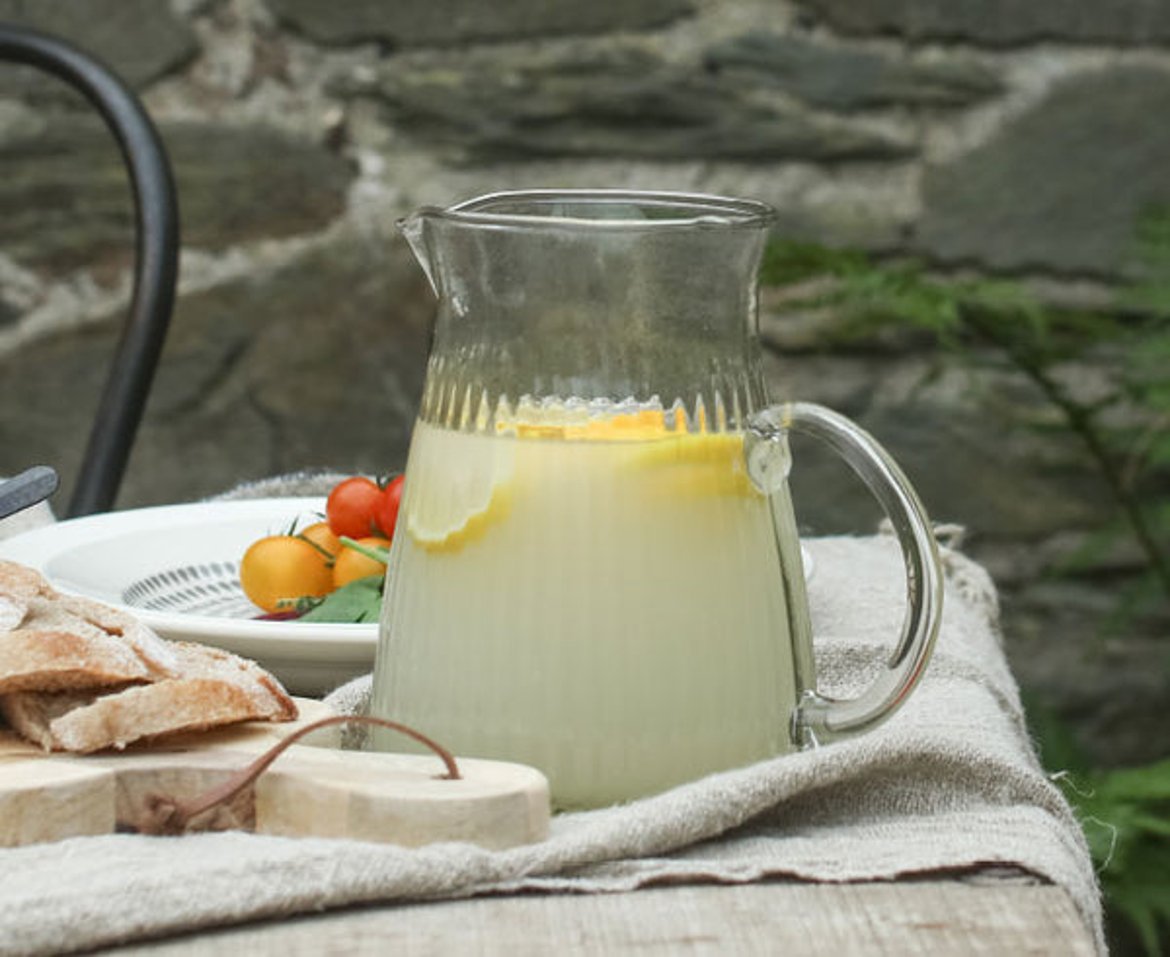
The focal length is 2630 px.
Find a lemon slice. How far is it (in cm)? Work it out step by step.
Position in the image: (697, 464)
Edge pixels: (630, 460), (745, 468)
Size in the image = √((745 − 630)² + (468 − 460)²) = 115 px
Physical size ≈ 3.6 cm
Distance = focal length × physical size ÷ size in the image = 2630 × 3.6 ÷ 115 = 82.3 cm
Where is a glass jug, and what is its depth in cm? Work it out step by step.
Position in the image: (617, 501)
Edge pixels: (558, 191), (663, 788)
Size in the image = √((663 − 558)² + (788 − 191)²) = 606 px
Physical size ≈ 19.1 cm
Distance = focal length × physical size ÷ size in the image = 2630 × 19.1 ÷ 606 = 82.9 cm
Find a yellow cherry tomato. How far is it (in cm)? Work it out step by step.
Position in the image: (283, 572)
Edge pixels: (240, 574), (332, 570)
Size in the image = √((332 − 240)² + (574 − 570)²) = 92 px
Physical size ≈ 3.9 cm
Distance = focal length × physical size ÷ size in the image = 2630 × 3.9 ÷ 92 = 111.5 cm
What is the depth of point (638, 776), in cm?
81.5
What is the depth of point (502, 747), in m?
0.82
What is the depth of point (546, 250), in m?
0.82
